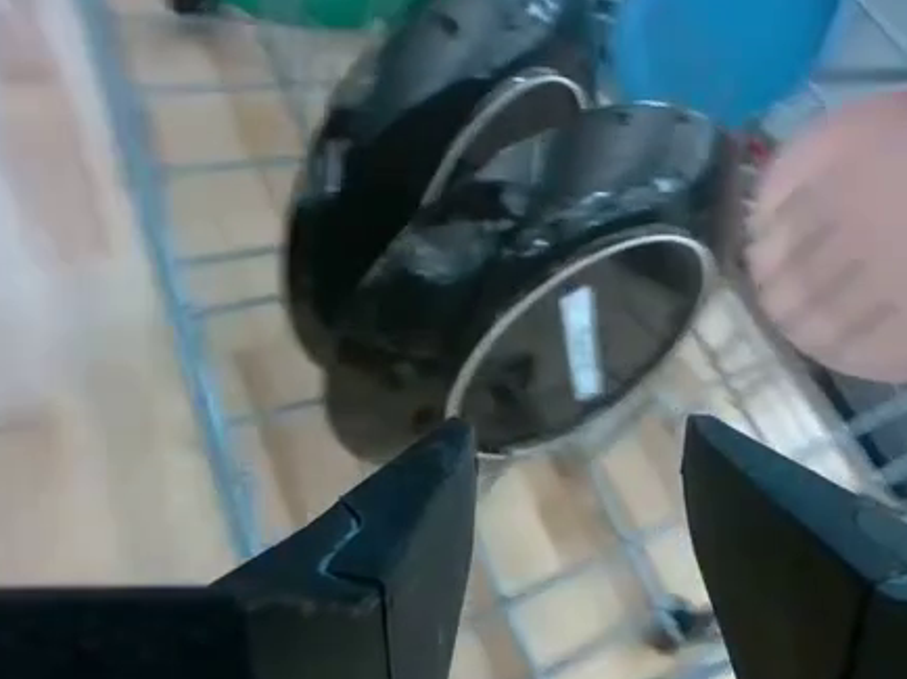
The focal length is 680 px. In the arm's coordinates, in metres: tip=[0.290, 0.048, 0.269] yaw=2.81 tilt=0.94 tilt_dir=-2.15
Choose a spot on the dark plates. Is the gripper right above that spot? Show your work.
Dark plates: at (502, 272)
Spot straight below the gripper: (378, 641)
Error right in the image ≈ 0.005 m
Error up in the image ≈ 0.097 m
Image right, in the arm's axes = (cos(yaw), sin(yaw)) = (cos(2.81), sin(2.81)) = (-0.946, 0.326)
Image up, in the arm's axes = (-sin(yaw), cos(yaw)) = (-0.326, -0.946)
Move = error right × image right + error up × image up = 0.005 × (-0.946, 0.326) + 0.097 × (-0.326, -0.946) = (-0.036, -0.090) m
Target = tip + move = (0.290, 0.048) + (-0.036, -0.090) = (0.254, -0.042) m
Length of the move = √((-0.036)² + (-0.090)²) = 0.097 m
Lined up (within 0.02 m)? 0.097 ≥ 0.02, so no
